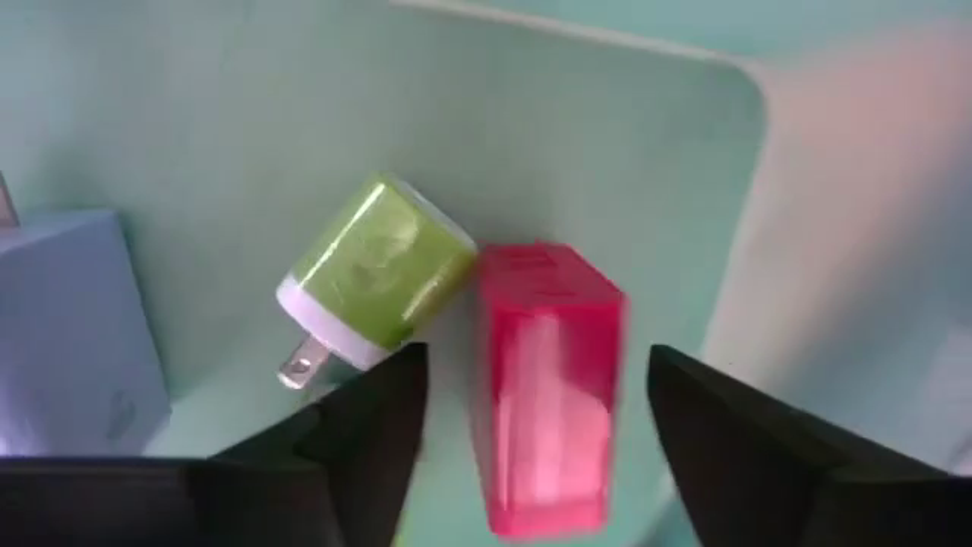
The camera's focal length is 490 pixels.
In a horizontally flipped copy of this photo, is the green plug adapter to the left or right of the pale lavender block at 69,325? Left.
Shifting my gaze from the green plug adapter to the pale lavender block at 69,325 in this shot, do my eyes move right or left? Left.
